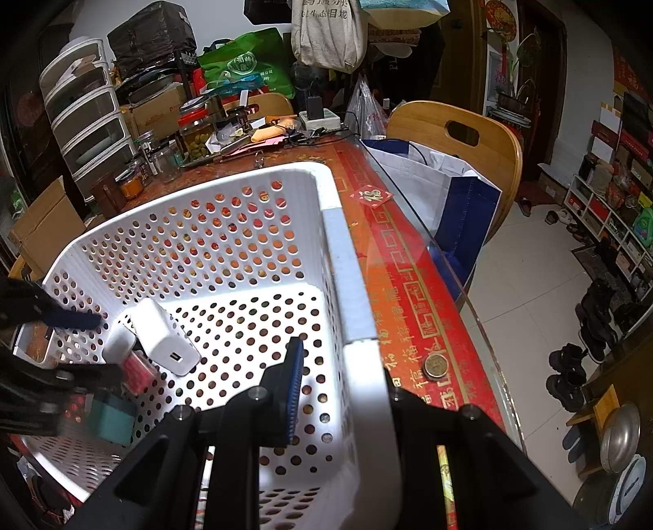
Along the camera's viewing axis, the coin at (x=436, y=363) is 0.180 m out.
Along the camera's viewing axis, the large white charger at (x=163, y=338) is 0.153 m out.
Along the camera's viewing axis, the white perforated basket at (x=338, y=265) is 0.092 m out.
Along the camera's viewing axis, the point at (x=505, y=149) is 0.331 m out.
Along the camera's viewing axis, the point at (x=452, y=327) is 0.203 m out.
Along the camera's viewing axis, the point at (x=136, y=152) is 0.544 m out.
